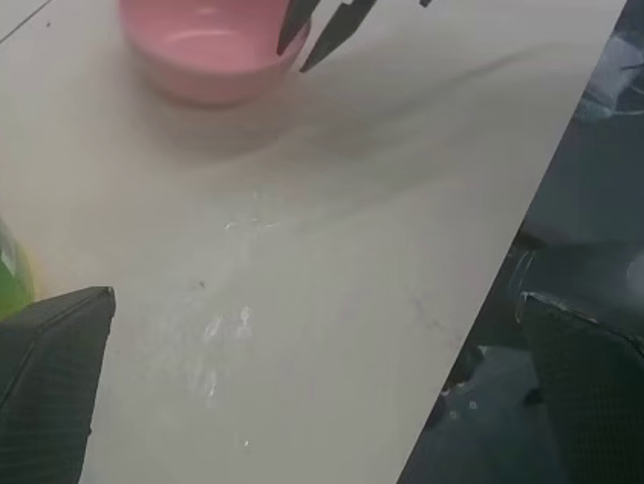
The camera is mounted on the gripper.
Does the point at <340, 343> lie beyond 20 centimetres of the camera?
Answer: Yes.
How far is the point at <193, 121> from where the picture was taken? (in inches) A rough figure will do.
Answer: 16 inches.
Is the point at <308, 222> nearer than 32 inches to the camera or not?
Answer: Yes.
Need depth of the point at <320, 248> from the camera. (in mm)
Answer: 372 millimetres.
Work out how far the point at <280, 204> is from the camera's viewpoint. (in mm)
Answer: 382 millimetres.
